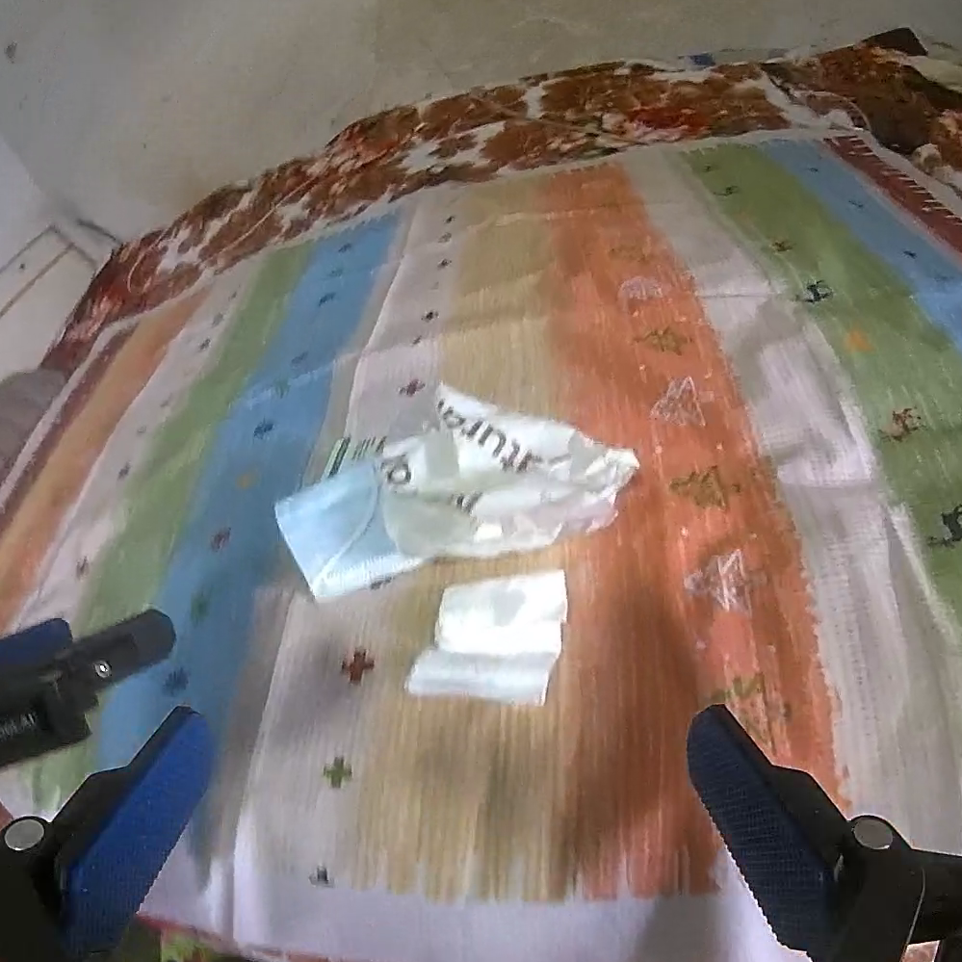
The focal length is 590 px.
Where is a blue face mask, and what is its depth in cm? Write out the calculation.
Position in the image: (339, 542)
Opposite edges: (320, 481), (370, 583)
Size in the image = sqrt((370 - 320)**2 + (583 - 481)**2) = 114 px
True size ~ 6.6 cm
Distance from the camera = focal length * true size / size in the image = 590 * 6.6 / 114 = 34.2 cm
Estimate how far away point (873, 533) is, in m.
0.250
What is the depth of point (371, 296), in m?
0.588
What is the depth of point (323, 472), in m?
0.429
